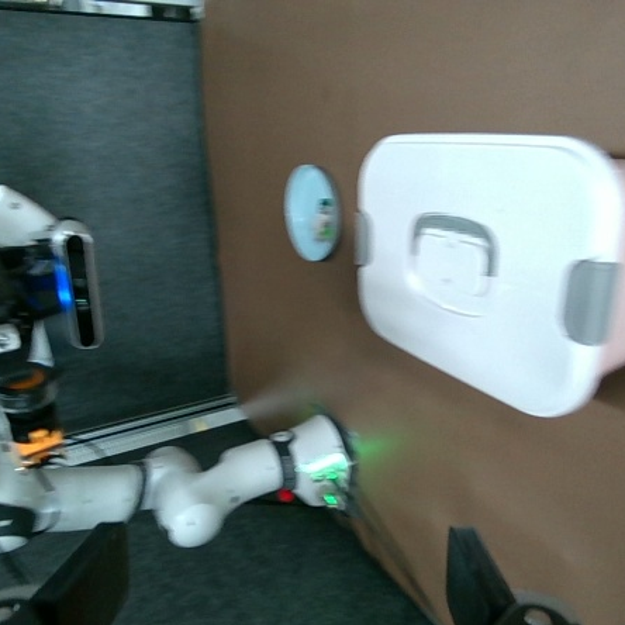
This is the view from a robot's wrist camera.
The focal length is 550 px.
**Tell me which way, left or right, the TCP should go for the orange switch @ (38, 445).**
left

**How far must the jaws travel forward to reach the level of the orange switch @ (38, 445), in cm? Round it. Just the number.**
24

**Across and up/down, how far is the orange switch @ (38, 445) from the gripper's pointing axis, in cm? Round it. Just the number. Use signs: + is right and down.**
-20, 5

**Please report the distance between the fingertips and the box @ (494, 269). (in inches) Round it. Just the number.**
15

